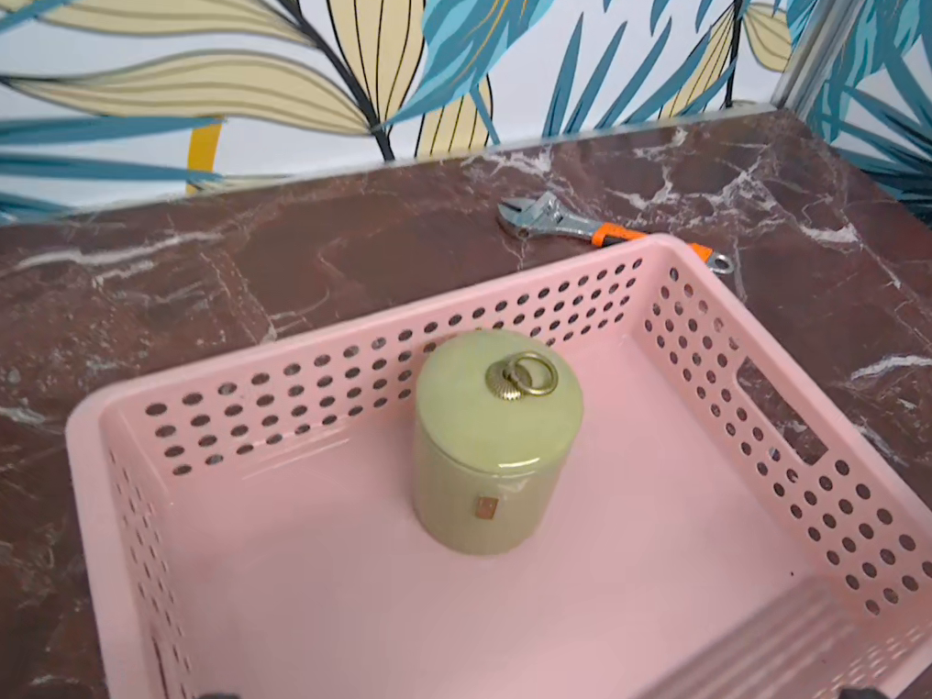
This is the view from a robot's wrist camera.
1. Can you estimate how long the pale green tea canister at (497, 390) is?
around 10.9 centimeters
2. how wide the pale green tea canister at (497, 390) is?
around 7.1 centimeters
